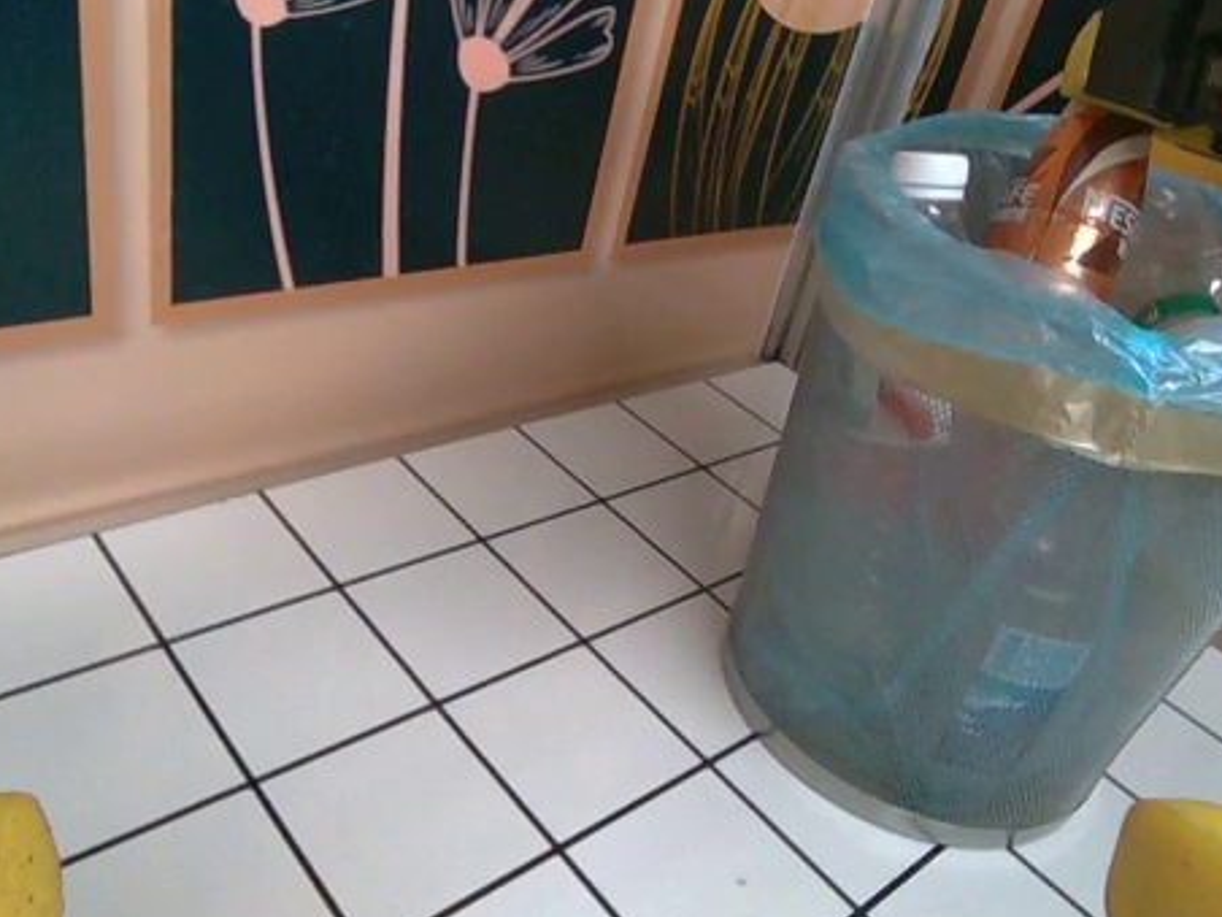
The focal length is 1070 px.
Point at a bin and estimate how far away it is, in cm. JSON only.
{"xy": [1009, 536], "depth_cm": 42.9}
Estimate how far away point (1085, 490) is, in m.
0.403
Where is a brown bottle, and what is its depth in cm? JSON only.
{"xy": [1069, 212], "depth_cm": 45.9}
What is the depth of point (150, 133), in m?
0.542
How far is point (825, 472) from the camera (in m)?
0.479
